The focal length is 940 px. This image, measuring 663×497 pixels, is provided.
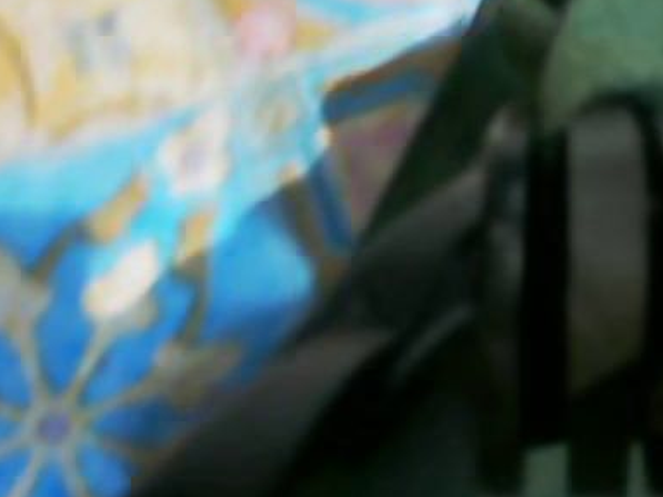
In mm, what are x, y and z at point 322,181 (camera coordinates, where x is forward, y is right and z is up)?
(183, -1, 13)

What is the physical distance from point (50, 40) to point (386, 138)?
0.060 meters

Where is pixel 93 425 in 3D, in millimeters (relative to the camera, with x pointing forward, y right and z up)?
(179, -39, -30)

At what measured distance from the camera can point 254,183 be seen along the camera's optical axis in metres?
0.182

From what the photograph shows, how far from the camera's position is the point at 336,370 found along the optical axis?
0.080 meters

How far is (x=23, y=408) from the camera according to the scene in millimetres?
178

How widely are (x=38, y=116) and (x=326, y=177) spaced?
4.9 cm

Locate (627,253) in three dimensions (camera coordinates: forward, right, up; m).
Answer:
(0.091, 0.030, -0.001)

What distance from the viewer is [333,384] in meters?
0.078

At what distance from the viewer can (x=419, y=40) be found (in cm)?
18.4

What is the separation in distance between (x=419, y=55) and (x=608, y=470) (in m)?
0.108

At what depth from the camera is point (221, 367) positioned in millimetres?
180

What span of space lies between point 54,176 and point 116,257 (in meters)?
0.017

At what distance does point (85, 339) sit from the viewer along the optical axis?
7.06 inches

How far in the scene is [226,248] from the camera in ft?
0.594

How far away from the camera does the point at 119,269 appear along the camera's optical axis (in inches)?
7.08
